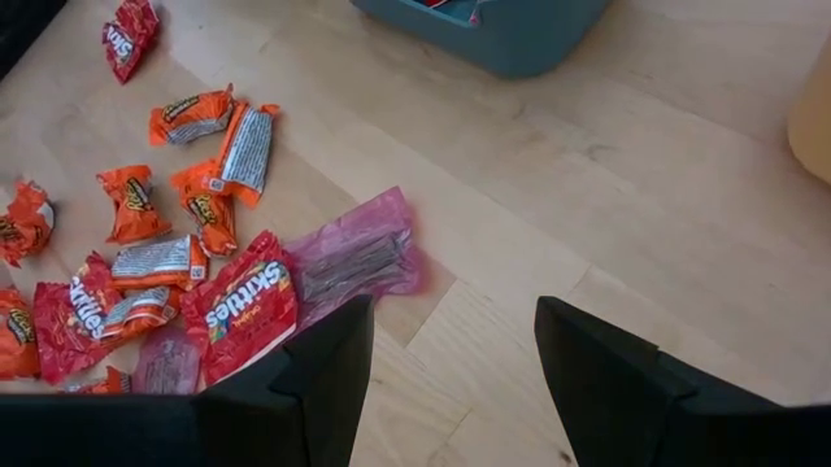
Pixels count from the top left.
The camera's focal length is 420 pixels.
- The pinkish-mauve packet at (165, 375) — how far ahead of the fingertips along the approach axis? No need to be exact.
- About 12 centimeters
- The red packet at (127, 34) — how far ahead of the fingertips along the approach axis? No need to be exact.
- About 33 centimeters
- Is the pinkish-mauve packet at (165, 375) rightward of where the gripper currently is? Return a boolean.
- False
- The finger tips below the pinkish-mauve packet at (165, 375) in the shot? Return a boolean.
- False
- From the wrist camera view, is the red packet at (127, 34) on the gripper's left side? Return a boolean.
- True
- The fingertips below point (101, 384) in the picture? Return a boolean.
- False
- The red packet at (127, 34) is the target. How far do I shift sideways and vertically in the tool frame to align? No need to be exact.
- 28 centimeters left / 10 centimeters up
